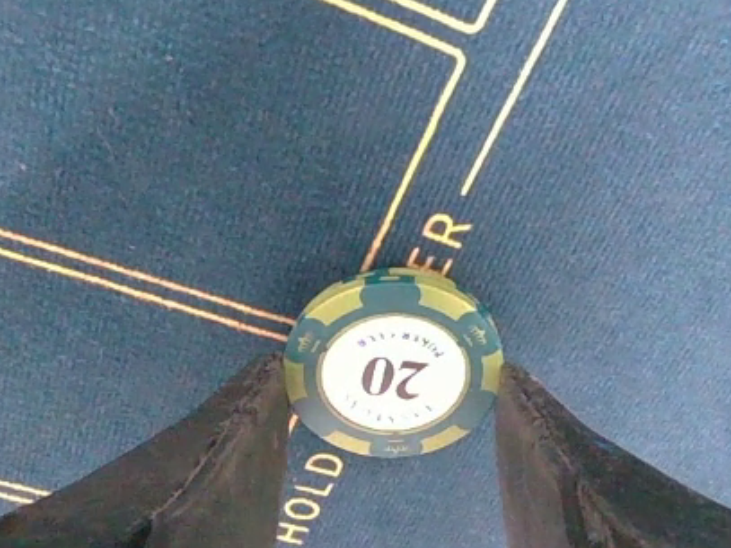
Estimate the distance between the camera and the mat seen at [103, 115]. Answer in cm. Reply in plain English. Answer: It's about 12.9 centimeters away.
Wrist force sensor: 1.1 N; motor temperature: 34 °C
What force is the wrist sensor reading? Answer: The wrist force sensor is reading 1.1 N.
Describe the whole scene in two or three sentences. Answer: Two dark gripper fingers are positioned on either side of a green and yellow poker chip with a white centre. Beneath it is a blue playing surface printed with yellow lines and lettering, part of which reads HOLD.
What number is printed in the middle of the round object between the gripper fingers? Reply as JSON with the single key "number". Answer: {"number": 20}
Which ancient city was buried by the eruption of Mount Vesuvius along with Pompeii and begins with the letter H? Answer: The city was Herculaneum.
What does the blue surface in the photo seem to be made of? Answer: It seems to be made of woven fabric.
